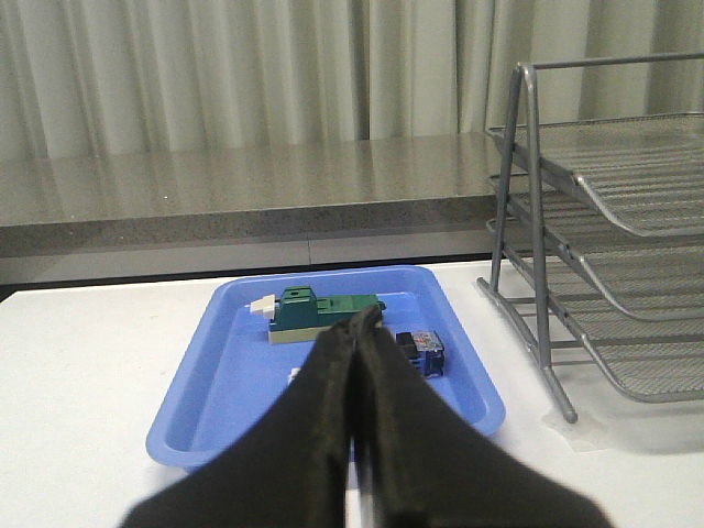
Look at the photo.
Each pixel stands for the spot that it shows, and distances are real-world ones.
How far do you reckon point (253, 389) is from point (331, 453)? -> 17.1 in.
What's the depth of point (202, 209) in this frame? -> 29.2 in.
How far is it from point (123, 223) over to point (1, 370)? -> 9.2 in.
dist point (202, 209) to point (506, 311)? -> 16.6 in.
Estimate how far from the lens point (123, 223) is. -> 28.6 in.
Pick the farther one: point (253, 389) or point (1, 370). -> Point (1, 370).
